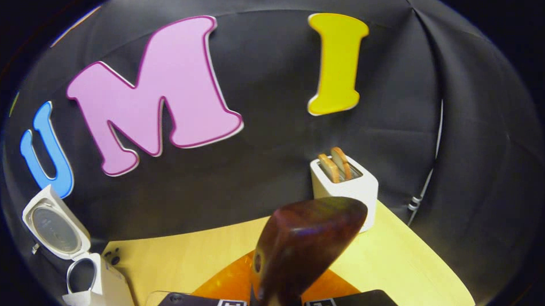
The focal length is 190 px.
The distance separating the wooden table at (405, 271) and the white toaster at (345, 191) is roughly 26.9 cm.
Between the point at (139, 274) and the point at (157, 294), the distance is 26.3 cm.
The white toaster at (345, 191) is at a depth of 37.1 cm.
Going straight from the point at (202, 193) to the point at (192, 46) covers 40.8 cm.
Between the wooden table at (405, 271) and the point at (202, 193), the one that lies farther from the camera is the point at (202, 193).
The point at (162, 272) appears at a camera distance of 36.6 cm.
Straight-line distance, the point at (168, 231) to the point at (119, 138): 41.4 cm.
